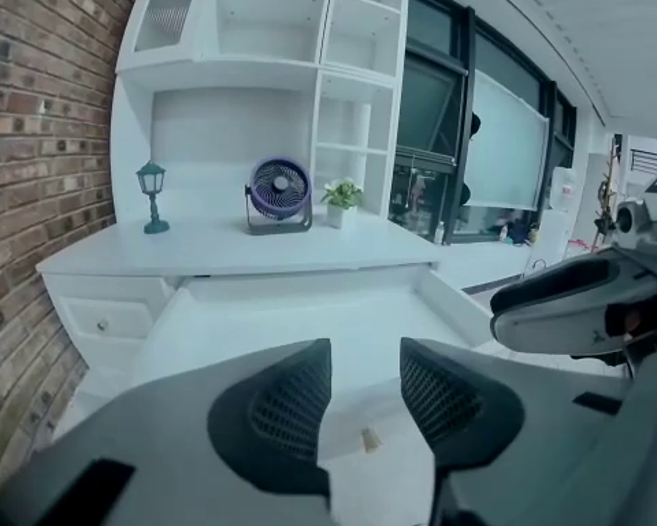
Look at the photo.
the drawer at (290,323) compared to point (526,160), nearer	drawer at (290,323)
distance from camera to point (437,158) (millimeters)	1289
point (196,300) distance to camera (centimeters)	39.7
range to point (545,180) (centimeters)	160.7
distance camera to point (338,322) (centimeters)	42.5
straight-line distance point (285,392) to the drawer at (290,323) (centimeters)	34.4
